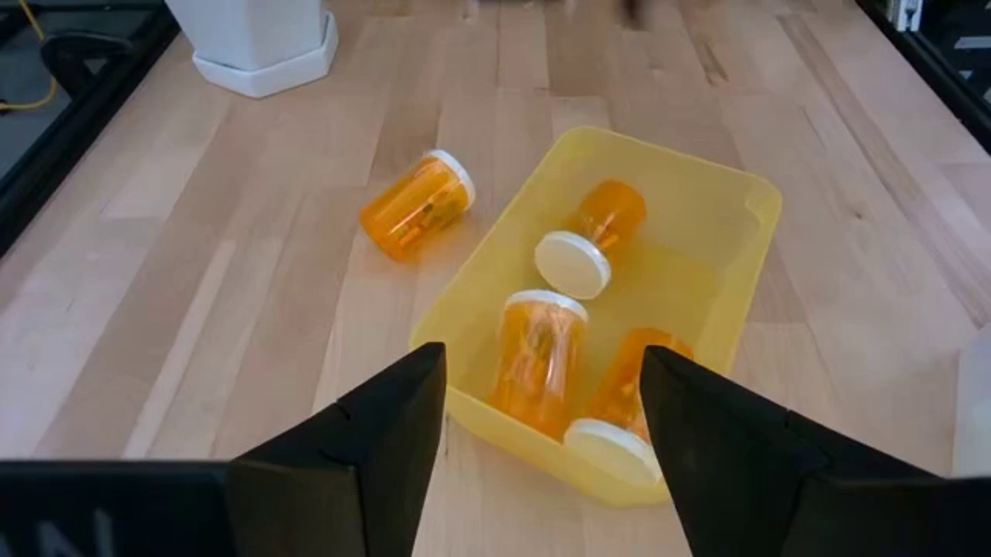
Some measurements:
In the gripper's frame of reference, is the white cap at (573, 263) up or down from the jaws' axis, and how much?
down 1.1 inches
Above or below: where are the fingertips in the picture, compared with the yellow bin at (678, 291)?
below
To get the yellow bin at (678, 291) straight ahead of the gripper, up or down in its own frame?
down
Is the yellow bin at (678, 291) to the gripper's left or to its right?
right
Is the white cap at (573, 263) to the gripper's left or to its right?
right
